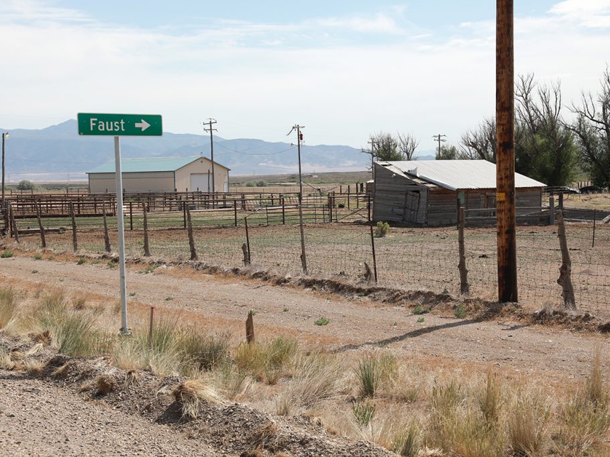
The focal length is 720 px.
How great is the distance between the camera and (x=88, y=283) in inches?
685

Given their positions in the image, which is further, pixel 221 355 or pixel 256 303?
pixel 256 303

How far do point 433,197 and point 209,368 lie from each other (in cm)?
3410

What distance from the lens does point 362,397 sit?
7581 mm

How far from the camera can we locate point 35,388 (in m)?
7.10

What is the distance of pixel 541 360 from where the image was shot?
934 cm

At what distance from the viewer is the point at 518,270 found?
18.1 m

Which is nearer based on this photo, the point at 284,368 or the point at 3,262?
the point at 284,368

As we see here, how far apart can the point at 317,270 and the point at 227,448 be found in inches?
501

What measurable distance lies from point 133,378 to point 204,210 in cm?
4863

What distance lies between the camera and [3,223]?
1411 inches

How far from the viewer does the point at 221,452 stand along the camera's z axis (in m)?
5.58

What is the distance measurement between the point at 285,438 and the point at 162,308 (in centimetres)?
809

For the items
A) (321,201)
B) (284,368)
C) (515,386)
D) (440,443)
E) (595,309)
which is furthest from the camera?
(321,201)

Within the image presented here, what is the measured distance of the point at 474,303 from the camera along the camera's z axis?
12736 mm

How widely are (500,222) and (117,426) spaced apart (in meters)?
8.50

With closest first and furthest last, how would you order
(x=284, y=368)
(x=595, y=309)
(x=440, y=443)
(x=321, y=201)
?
(x=440, y=443), (x=284, y=368), (x=595, y=309), (x=321, y=201)

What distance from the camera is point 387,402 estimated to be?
7312 mm

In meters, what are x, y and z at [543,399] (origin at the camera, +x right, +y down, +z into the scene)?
(2.21, 1.58, 6.58)

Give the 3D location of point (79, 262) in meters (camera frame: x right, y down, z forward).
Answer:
(-6.89, 1.04, 22.00)

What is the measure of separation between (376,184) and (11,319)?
36.3m

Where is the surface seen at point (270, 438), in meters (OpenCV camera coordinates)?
(-0.27, 1.65, 5.61)

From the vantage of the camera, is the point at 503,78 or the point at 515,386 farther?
the point at 503,78
